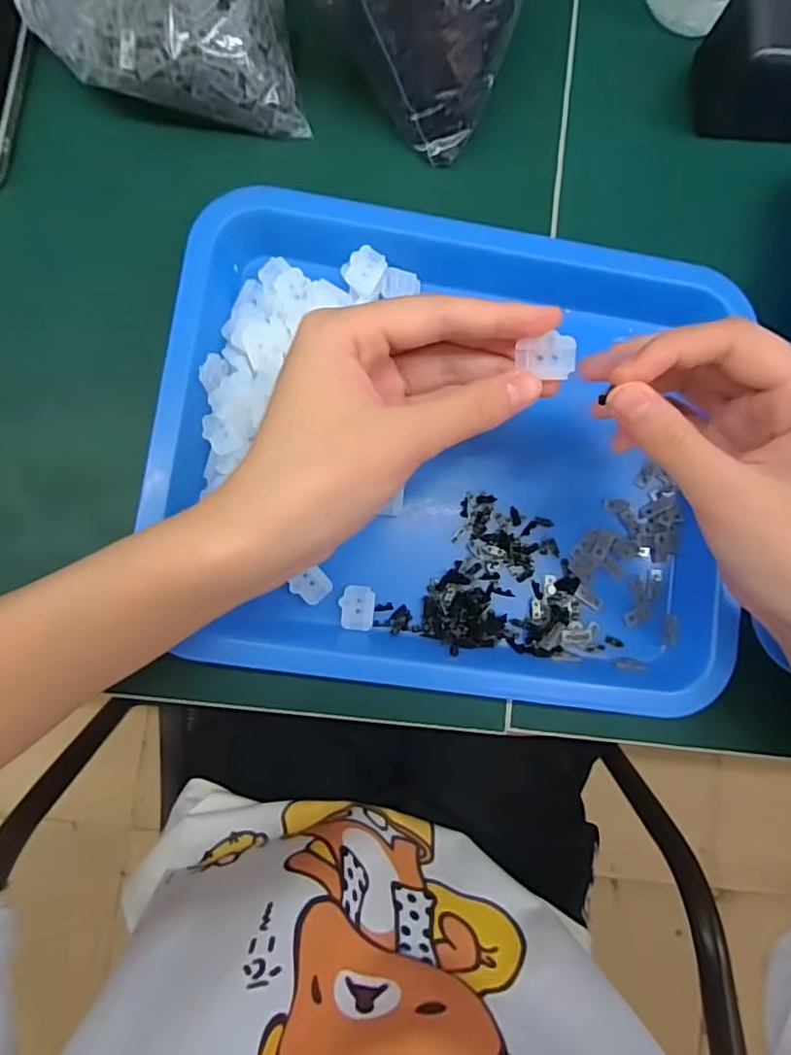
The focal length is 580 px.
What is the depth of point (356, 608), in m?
0.284
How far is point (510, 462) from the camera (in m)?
0.272
